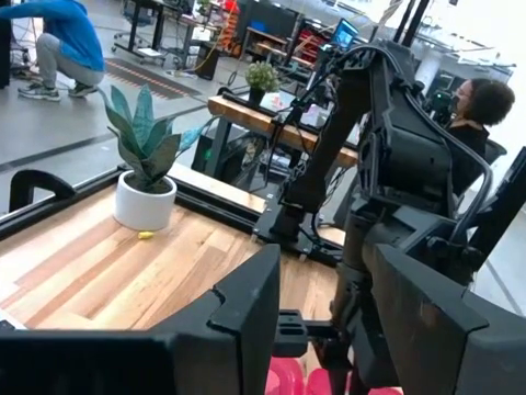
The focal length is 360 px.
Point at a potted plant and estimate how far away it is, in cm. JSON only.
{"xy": [262, 80], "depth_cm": 195.2}
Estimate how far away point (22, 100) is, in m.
3.016
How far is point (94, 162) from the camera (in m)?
2.534
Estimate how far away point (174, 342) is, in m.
0.036
